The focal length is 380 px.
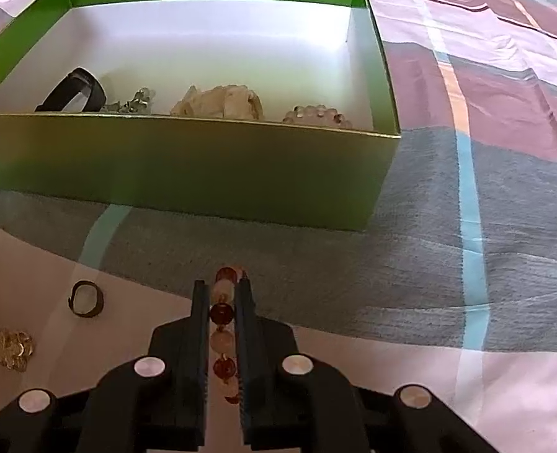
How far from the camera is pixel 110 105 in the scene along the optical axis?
0.254 meters

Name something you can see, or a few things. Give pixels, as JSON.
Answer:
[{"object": "red-and-white bead bracelet", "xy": [224, 312]}]

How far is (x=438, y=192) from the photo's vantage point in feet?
0.744

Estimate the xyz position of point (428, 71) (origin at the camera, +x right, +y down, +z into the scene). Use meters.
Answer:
(0.136, -0.131, 0.298)

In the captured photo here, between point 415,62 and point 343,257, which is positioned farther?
point 415,62

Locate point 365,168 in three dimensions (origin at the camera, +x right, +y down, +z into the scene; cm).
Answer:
(3.9, -2.5, 16.7)

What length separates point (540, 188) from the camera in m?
0.233

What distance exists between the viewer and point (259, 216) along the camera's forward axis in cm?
20.7

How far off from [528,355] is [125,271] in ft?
0.744

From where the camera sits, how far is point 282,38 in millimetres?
314

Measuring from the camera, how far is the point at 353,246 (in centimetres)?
20.5

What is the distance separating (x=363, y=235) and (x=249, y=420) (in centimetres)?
15.3

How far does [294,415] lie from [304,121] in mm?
215

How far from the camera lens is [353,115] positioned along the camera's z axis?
0.846 ft

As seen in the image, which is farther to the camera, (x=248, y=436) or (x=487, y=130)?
(x=487, y=130)

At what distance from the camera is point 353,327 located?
18.1 cm

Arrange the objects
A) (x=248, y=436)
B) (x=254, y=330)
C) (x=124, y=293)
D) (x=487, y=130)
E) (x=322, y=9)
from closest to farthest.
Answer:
(x=248, y=436) < (x=254, y=330) < (x=124, y=293) < (x=487, y=130) < (x=322, y=9)

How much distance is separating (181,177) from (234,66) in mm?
151
